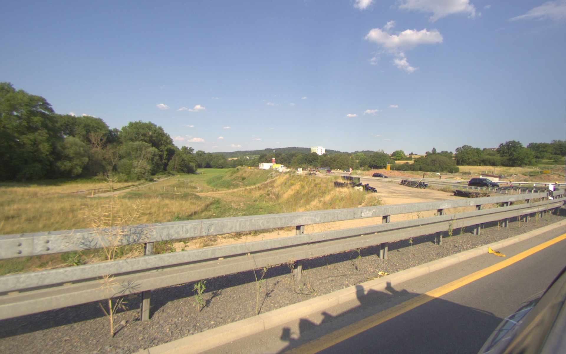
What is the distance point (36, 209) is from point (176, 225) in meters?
35.5

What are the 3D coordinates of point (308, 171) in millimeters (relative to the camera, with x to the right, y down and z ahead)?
(7917, -438, 79598)

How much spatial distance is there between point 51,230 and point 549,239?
44.6 m

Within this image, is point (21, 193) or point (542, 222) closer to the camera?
point (542, 222)

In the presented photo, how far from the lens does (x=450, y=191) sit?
44.2 meters

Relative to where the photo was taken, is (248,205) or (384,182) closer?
(384,182)

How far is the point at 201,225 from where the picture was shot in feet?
111

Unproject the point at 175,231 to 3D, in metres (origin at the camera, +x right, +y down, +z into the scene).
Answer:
(-10.46, 5.55, 29.45)

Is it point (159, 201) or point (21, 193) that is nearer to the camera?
point (159, 201)

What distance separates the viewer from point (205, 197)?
7569 centimetres

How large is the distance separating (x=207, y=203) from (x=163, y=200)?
11407 mm

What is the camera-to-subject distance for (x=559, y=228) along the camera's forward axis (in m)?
8.40

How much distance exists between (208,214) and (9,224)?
26.0 meters

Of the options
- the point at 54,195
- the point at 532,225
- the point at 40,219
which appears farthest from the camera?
the point at 54,195

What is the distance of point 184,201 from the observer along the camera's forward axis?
64.6 meters

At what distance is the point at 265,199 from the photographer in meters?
69.1

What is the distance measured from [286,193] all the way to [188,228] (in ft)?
133

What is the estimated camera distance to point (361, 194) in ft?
101

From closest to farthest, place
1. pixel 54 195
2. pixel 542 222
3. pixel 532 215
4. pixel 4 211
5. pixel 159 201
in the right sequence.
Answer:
pixel 542 222
pixel 532 215
pixel 4 211
pixel 159 201
pixel 54 195

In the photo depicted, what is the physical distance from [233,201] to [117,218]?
2771 centimetres

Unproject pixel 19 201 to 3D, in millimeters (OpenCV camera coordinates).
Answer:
(-48509, 5108, 54766)

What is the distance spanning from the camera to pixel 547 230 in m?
7.89

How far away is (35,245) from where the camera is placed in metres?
23.5
